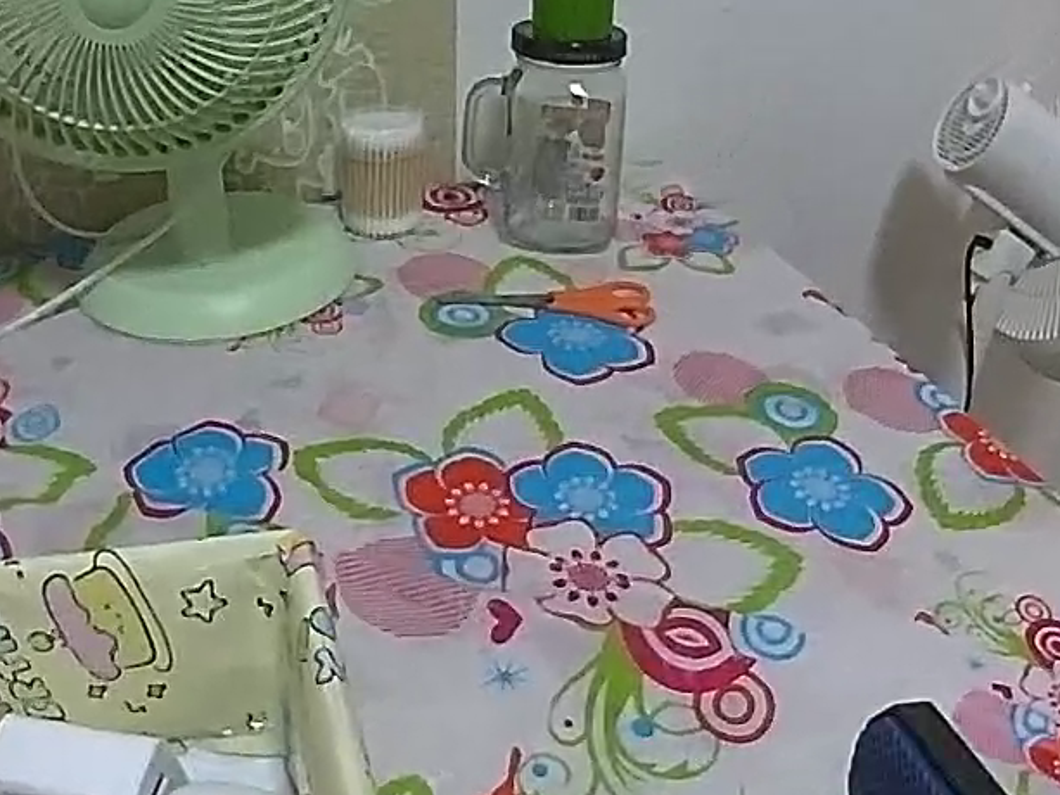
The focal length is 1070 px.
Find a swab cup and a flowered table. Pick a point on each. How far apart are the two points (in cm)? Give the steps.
Swab cup: at (388, 173), depth ≈ 69.0 cm
Flowered table: at (739, 567), depth ≈ 43.4 cm
Offset across the image ≈ 26.6 cm
Depth offset = 69.0 − 43.4 = 25.6 cm
Distance = √(offset across the image² + depth offset²) = √(26.6² + 25.6²) = 36.9 cm
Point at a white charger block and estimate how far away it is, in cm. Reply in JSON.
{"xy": [64, 783], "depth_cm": 28.6}
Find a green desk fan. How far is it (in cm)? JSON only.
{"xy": [134, 49], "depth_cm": 46.4}
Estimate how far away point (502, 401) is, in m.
0.541
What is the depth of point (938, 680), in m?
0.372
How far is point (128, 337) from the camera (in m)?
0.600
